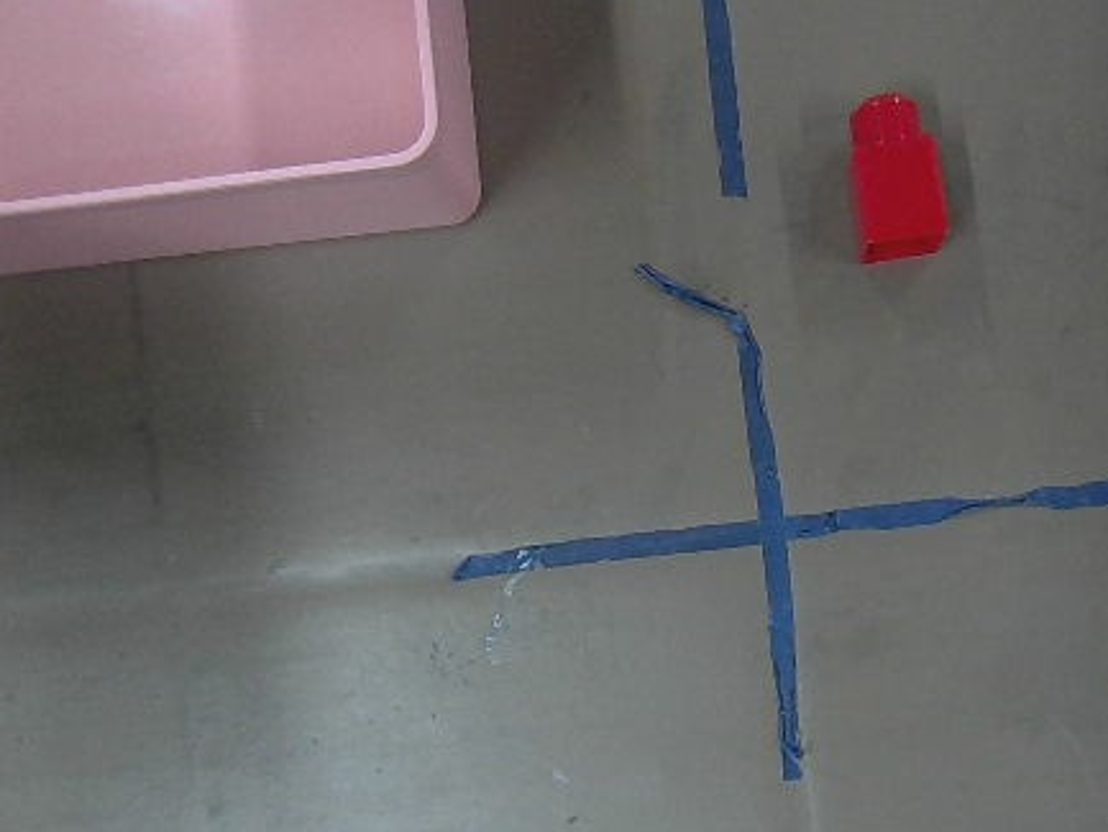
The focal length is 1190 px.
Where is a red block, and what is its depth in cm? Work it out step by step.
Location: (899, 183)
Edges: (886, 92), (908, 257)
Span in the image = sqrt((908 - 886)**2 + (257 - 92)**2) = 166 px
Actual span ~ 6.2 cm
Distance = focal length * actual span / span in the image = 1190 * 6.2 / 166 = 44.4 cm
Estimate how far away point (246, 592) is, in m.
0.498
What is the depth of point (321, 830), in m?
0.499
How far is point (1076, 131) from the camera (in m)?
0.469
